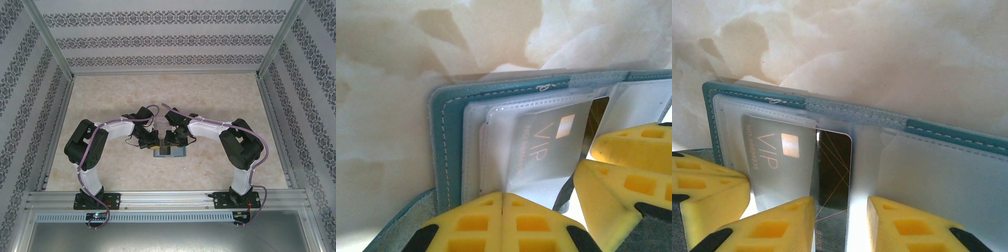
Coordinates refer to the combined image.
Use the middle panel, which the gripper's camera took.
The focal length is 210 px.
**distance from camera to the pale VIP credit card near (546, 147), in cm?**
About 9.4 cm

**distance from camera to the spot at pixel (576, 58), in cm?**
About 8.7 cm

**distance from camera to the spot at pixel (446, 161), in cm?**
About 7.5 cm

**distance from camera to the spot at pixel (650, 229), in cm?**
About 6.7 cm

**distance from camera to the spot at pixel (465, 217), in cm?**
About 7.1 cm

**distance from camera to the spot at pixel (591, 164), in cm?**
About 9.9 cm

